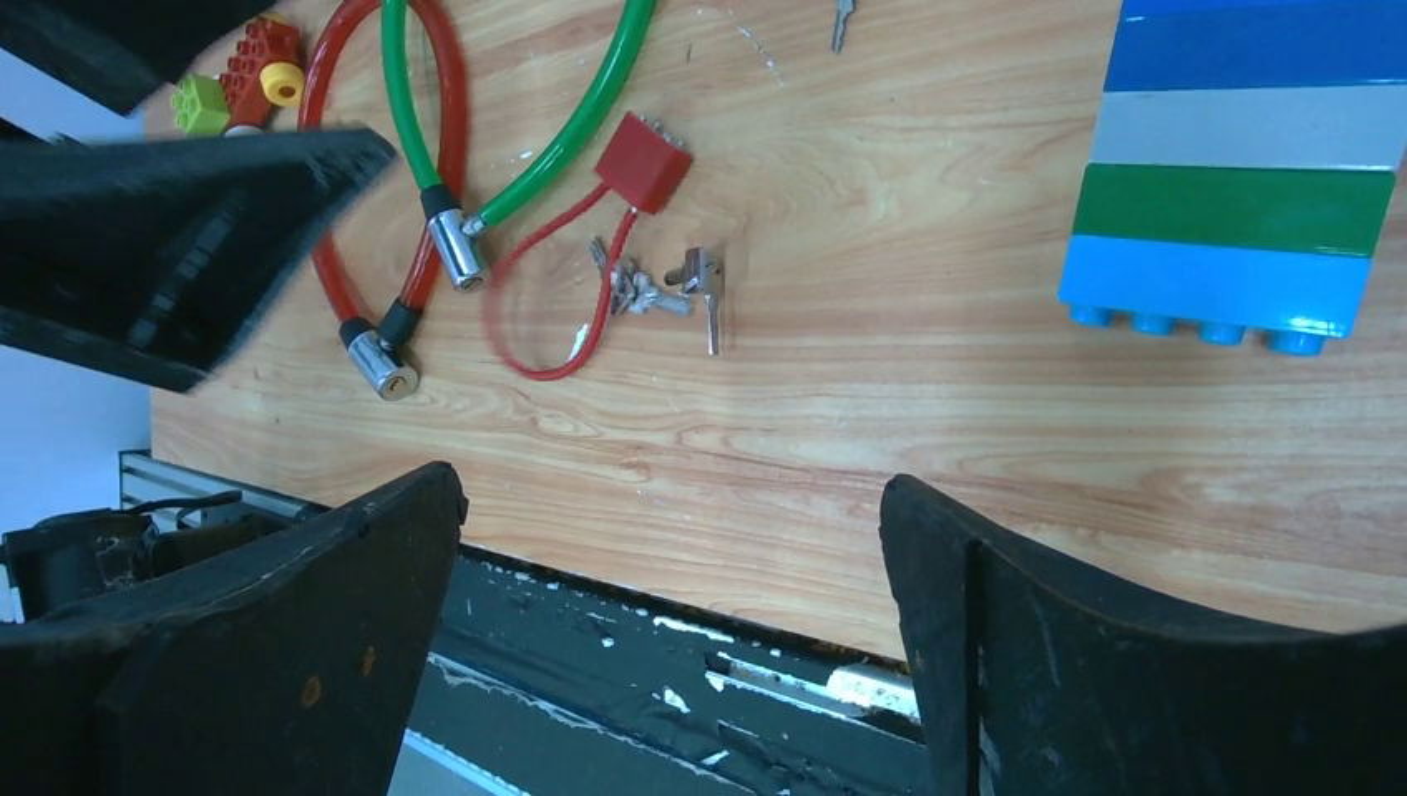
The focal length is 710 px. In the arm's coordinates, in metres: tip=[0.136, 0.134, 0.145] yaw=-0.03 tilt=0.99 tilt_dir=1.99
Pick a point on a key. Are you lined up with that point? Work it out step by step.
Key: at (837, 42)
Going straight down, the gripper lands at: (887, 433)
Offset right in the image: about -0.017 m
Offset up in the image: about 0.146 m
Image right, in the arm's axes = (cos(yaw), sin(yaw)) = (cos(-0.03), sin(-0.03)) = (1.000, -0.030)
Image up, in the arm's axes = (-sin(yaw), cos(yaw)) = (0.030, 1.000)
Move = offset right * image right + offset up * image up = -0.017 * (1.000, -0.030) + 0.146 * (0.030, 1.000) = (-0.013, 0.147) m
Target = tip + move = (0.136, 0.134) + (-0.013, 0.147) = (0.123, 0.281) m
Distance to move = sqrt((-0.013)^2 + 0.147^2) = 0.148 m
Lined up (within 0.02 m)? 0.148 >= 0.02, so no
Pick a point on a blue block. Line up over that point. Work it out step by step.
Blue block: at (1286, 294)
Going straight down, the gripper lands at: (887, 433)
Offset right in the image: about 0.111 m
Offset up in the image: about 0.041 m
Image right, in the arm's axes = (cos(yaw), sin(yaw)) = (cos(-0.03), sin(-0.03)) = (1.000, -0.030)
Image up, in the arm's axes = (-sin(yaw), cos(yaw)) = (0.030, 1.000)
Move = offset right * image right + offset up * image up = 0.111 * (1.000, -0.030) + 0.041 * (0.030, 1.000) = (0.112, 0.038) m
Target = tip + move = (0.136, 0.134) + (0.112, 0.038) = (0.248, 0.172) m
Distance to move = sqrt(0.112^2 + 0.038^2) = 0.118 m
Lined up to begin with (within 0.02 m)? 0.118 >= 0.02, so no
